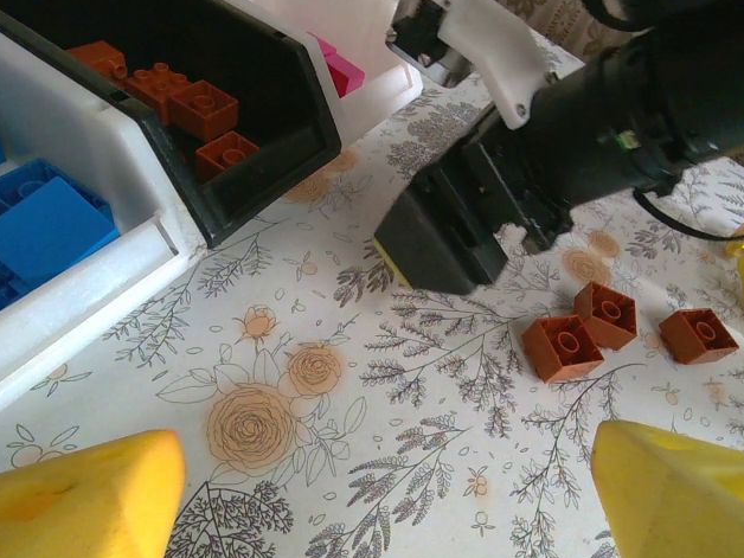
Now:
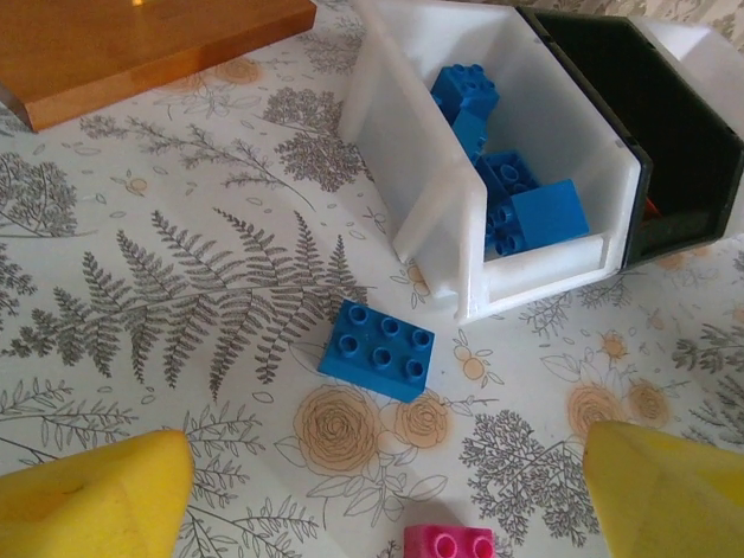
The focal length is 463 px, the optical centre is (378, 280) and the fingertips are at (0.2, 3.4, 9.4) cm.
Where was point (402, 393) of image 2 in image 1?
out of view
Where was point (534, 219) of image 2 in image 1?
[25, 249]
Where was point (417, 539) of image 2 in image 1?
out of view
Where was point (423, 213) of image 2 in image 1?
out of view
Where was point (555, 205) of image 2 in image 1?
[48, 218]
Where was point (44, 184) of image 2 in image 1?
out of view
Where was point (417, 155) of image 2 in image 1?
out of view
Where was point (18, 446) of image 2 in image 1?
out of view
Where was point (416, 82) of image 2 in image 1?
out of view
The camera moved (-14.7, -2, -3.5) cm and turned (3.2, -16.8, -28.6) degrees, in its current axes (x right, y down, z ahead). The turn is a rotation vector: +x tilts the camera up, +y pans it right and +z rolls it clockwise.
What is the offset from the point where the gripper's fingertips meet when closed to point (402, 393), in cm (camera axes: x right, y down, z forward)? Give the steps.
Match in image 1: out of view, so can't triangulate
Depth ≈ 21.5 cm
Right of the camera = (x − centre x) × depth / focal length = (402 − 378) × 21.5 / 463 = 1.1 cm
Down from the camera = (y − centre y) × depth / focal length = (393 − 280) × 21.5 / 463 = 5.2 cm
From the fingertips = (right, down, depth) − fingertips = (1.1, 5.2, 21.5) − (0.2, 3.4, 9.4) = (0.9, 1.8, 12.1) cm
Would closing now pinch that exact spot? no
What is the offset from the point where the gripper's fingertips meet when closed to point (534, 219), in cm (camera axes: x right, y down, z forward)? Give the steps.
Match in image 1: (25, 249)
Lens distortion: small
Without the rotation = (25, 249) rotated by (-3.2, 16.8, 28.6) degrees = (243, 167)
Shift in x = 243 − 534 = -291 px
Pixels from centre = 243 − 378 = -135 px
Depth = (focal length × move right − pixels from centre × move ahead) / shift = (463 × (-14.7) − (-135) × (-3.5)) / (-291) = (-6806.1 − 472.5) / (-291) = -7278.6 / (-291) = 25.0 cm
Right of the camera = (x − centre x) × depth / focal length = (534 − 378) × 25.0 / 463 = 8.4 cm
Down from the camera = (y − centre y) × depth / focal length = (219 − 280) × 25.0 / 463 = -3.3 cm
From the fingertips = (right, down, depth) − fingertips = (8.4, -3.3, 25.0) − (0.2, 3.4, 9.4) = (8.2, -6.7, 15.6) cm
Would closing now pinch that exact spot? no
